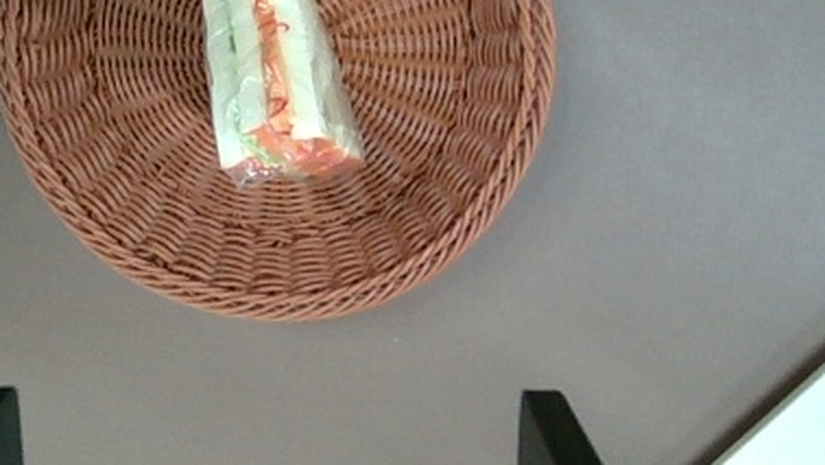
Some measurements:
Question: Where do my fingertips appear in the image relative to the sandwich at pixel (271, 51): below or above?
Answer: Below

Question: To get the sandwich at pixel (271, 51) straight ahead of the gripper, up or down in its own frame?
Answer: Up

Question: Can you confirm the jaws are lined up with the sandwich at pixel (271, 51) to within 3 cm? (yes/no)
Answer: No

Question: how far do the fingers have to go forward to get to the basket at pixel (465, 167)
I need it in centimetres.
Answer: 30.4 cm

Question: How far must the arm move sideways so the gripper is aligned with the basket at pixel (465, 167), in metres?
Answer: Right by 0.083 m

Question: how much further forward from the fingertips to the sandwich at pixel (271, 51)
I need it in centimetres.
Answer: 24.0 cm

